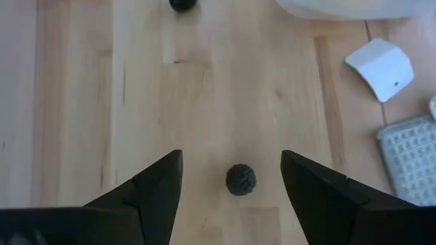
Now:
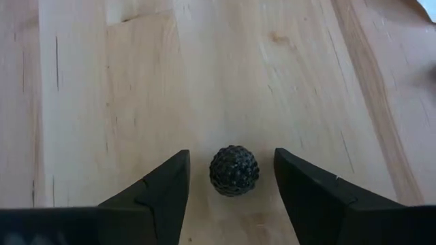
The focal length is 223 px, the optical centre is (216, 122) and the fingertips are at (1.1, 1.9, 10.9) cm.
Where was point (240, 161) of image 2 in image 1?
[246, 175]
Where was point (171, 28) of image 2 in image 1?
[209, 75]
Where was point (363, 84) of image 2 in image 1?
[330, 135]
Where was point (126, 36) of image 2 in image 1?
[175, 74]
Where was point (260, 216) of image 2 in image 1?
[253, 210]
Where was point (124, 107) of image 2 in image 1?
[168, 125]
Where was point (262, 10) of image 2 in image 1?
[272, 74]
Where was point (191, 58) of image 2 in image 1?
[219, 98]
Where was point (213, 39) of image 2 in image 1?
[236, 87]
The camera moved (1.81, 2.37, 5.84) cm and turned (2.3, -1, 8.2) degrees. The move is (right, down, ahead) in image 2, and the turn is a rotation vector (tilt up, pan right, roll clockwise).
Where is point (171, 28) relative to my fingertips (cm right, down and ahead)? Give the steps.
Match in image 1: (209, 75)
Lens distortion: small
Without the rotation = (209, 75) rotated by (-2.3, 1, -8.2) degrees = (207, 85)
Parallax in y = 85 - 28 = 57 px
Pixels from centre = 85 - 122 = -37 px
Depth = (focal length · move down - pixels from centre · move ahead) / parallax = (223 · 2.37 - (-37) · 5.84) / 57 = (528.51 - (-216.08)) / 57 = 744.59 / 57 = 13.1 cm
Right of the camera = (x - centre x) · depth / focal length = (171 - 216) · 13.1 / 223 = -2.6 cm
Down from the camera = (y - centre y) · depth / focal length = (28 - 122) · 13.1 / 223 = -5.5 cm
Offset = (right, down, depth) - fingertips = (-2.6, -5.5, 13.1) - (1.1, 1.9, 10.9) = (-3.7, -7.4, 2.2) cm
If I closed now, would that point be between the fingertips? no
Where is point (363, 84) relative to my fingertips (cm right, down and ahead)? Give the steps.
Match in image 1: (330, 135)
Lens distortion: small
Without the rotation = (330, 135) rotated by (-2.3, 1, -8.2) degrees = (336, 127)
Parallax in y = 127 - 84 = 43 px
Pixels from centre = 127 - 122 = 5 px
Depth = (focal length · move down - pixels from centre · move ahead) / parallax = (223 · 2.37 - 5 · 5.84) / 43 = (528.51 - 29.2) / 43 = 499.31 / 43 = 11.6 cm
Right of the camera ≈ 7.8 cm
Down from the camera ≈ -2.0 cm
Offset = (right, down, depth) - fingertips = (7.8, -2.0, 11.6) - (1.1, 1.9, 10.9) = (6.7, -3.9, 0.7) cm
If I closed now, would that point be between the fingertips? no
